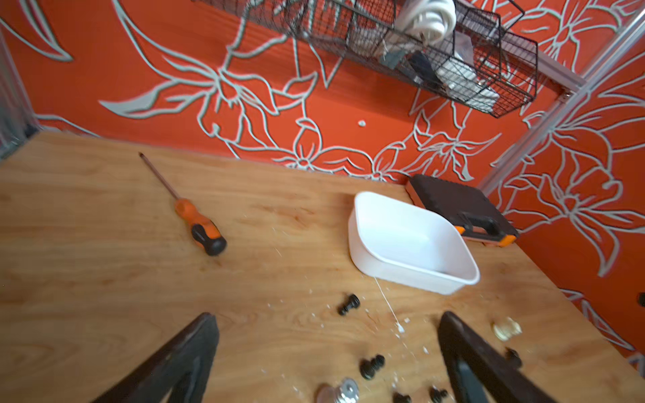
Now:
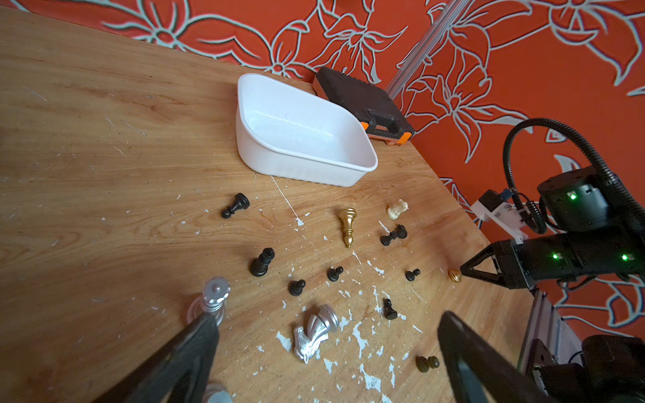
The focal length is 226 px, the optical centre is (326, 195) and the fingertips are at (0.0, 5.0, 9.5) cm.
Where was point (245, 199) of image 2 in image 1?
[357, 300]
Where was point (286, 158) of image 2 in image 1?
[392, 267]
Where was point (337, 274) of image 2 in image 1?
[441, 397]
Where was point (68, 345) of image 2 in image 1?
out of view
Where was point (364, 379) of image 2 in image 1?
out of view
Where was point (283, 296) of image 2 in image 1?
out of view
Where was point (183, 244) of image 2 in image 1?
[313, 334]
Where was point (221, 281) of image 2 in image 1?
[353, 383]
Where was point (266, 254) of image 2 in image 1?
[378, 361]
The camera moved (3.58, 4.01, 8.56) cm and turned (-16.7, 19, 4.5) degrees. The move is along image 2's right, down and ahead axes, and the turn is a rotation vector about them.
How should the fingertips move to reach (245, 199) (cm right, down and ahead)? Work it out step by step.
Match in image 1: (357, 300)
Lens distortion: small
Without the rotation = (357, 300) rotated by (16.7, -19, -4.5) degrees = (287, 228)
Parallax in x = 287 - 245 = 42 px
Pixels from centre = 287 - 326 = -39 px
Depth = (focal length * move right - pixels from centre * move ahead) / parallax = (226 * 3.58 - (-39) * 8.56) / 42 = (809.08 - (-333.84)) / 42 = 1142.92 / 42 = 27.2 cm
Right of the camera = (x - centre x) * depth / focal length = (245 - 326) * 27.2 / 226 = -9.7 cm
Down from the camera = (y - centre y) * depth / focal length = (199 - 195) * 27.2 / 226 = 0.5 cm
From the fingertips = (right, down, depth) - fingertips = (-9.7, 0.5, 27.2) - (0.0, 5.0, 9.5) = (-9.7, -4.5, 17.7) cm
Between the fingers? no
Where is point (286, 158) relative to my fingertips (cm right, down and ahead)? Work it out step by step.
Match in image 1: (392, 267)
Lens distortion: small, but non-square pixels can throw off triangulation
Depth ~ 31.1 cm
Right of the camera ~ -5.4 cm
Down from the camera ~ -4.7 cm
From the fingertips = (right, down, depth) - fingertips = (-5.4, -4.7, 31.1) - (0.0, 5.0, 9.5) = (-5.4, -9.7, 21.6) cm
Between the fingers? no
